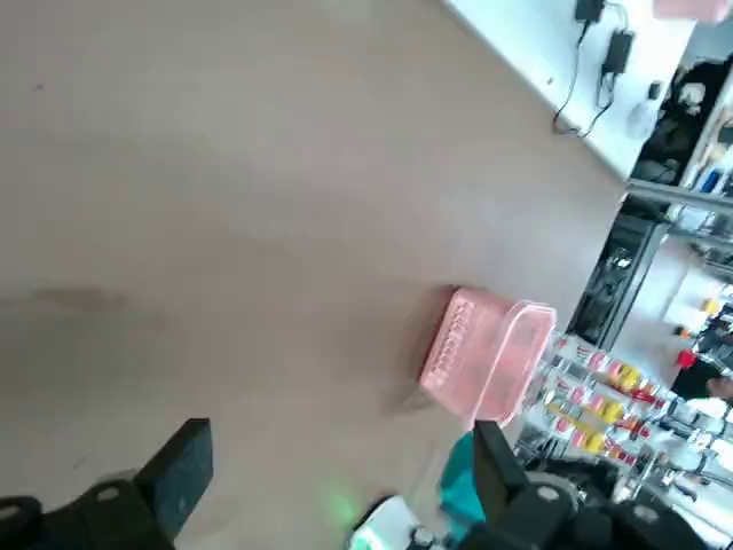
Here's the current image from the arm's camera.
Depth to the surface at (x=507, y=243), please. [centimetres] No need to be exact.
approx. 98 cm
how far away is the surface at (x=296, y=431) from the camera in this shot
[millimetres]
approx. 734 mm
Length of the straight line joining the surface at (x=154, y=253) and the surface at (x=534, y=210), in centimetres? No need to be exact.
approx. 82 cm
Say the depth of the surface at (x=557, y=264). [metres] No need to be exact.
approx. 1.20 m
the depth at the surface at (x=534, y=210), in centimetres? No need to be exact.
approx. 101 cm
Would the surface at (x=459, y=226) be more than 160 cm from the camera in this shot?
no
